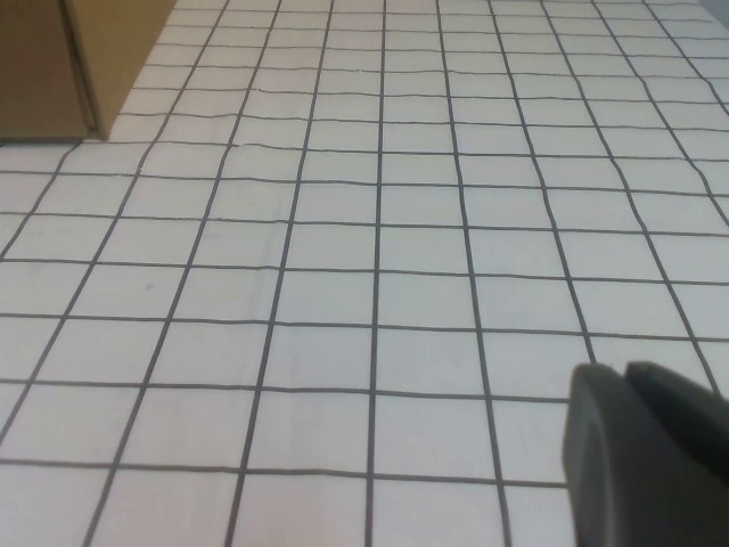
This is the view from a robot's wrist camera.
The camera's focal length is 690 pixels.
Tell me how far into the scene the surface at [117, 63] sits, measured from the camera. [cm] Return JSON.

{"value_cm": 46}

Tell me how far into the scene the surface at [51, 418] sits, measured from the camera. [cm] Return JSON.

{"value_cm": 27}

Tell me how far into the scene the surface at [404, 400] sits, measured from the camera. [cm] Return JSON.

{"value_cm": 28}

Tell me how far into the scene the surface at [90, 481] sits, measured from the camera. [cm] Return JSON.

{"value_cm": 25}

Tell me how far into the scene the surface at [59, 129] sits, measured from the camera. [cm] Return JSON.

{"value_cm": 42}

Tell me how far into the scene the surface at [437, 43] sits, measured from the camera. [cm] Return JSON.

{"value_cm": 55}

